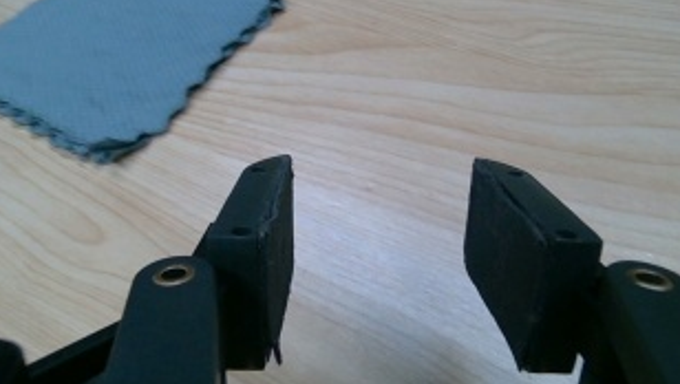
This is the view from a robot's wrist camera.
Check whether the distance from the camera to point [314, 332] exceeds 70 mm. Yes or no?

Yes.

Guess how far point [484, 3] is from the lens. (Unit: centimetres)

21.5 cm.

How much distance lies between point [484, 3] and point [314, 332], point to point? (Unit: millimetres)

166 mm.

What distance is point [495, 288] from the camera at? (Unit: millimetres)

84 mm.

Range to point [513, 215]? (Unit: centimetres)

7.7 cm.

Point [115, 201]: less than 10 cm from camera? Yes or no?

No.

